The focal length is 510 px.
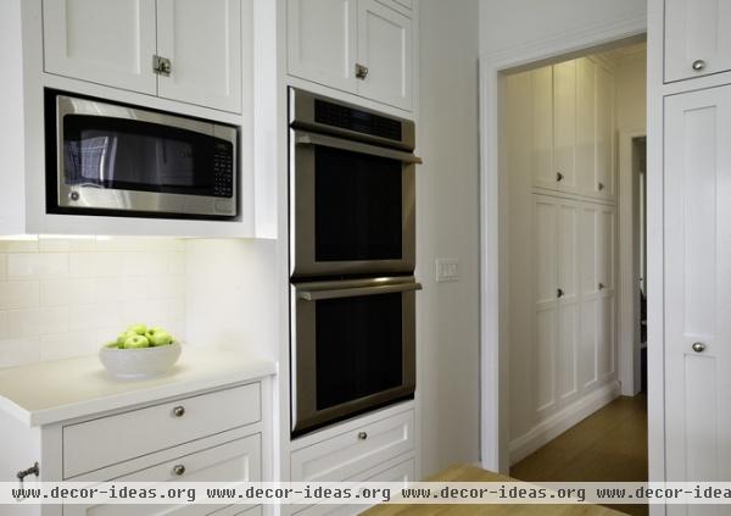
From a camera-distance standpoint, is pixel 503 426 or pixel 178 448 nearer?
pixel 178 448

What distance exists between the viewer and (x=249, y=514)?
1.70 meters

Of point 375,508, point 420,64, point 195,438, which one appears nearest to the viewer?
point 375,508

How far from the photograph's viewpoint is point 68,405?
1.29m

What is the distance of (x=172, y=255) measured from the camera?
2143 millimetres

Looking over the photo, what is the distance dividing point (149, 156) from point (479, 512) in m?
1.33

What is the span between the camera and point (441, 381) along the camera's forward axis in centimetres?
260

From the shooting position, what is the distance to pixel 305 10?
71.2 inches

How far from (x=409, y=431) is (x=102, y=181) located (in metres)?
1.58

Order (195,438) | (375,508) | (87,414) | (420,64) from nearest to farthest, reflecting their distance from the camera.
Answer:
(375,508) → (87,414) → (195,438) → (420,64)

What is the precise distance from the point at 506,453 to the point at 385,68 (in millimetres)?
2203

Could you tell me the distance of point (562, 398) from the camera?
3828 mm

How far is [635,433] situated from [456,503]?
3.27 meters

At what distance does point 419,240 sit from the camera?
2455 millimetres

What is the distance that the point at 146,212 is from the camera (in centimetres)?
157

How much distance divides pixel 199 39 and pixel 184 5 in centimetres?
10

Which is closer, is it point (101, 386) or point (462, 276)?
point (101, 386)

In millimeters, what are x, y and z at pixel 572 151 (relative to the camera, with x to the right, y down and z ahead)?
(1589, -816, 3936)

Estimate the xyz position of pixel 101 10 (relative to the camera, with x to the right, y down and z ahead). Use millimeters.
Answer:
(-744, -697, 1442)

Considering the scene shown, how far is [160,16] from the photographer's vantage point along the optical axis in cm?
156

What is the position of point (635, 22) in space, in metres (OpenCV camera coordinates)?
(1.24, -1.08, 2.35)

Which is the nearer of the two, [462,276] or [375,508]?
[375,508]

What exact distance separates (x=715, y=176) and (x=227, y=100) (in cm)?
173
